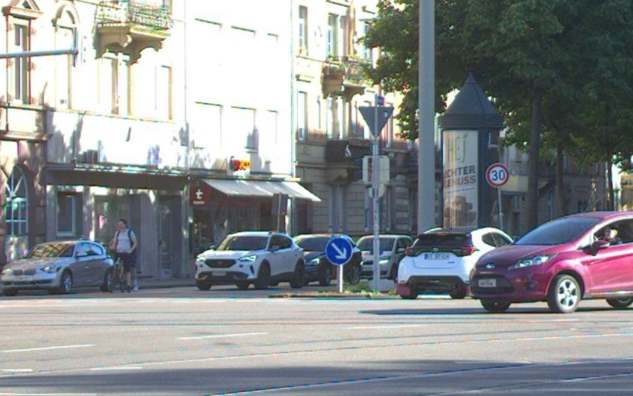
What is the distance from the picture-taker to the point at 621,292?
36.8 metres

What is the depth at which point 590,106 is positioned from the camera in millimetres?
74345

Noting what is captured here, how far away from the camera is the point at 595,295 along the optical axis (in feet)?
119

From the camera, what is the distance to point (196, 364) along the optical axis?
23.5m

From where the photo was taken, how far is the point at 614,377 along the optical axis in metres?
21.6

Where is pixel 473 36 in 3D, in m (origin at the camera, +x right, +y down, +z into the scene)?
(4.21, -4.32, 68.54)

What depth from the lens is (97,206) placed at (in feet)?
261

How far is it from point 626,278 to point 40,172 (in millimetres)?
41788

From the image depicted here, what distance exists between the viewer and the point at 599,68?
7559 centimetres

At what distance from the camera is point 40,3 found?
244 feet

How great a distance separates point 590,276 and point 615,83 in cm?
3229

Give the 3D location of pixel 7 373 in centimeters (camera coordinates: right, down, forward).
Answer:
(-274, 154, 2268)

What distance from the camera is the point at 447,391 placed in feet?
66.6

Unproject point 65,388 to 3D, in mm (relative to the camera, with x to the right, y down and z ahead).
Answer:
(-1976, 1494, 20219)
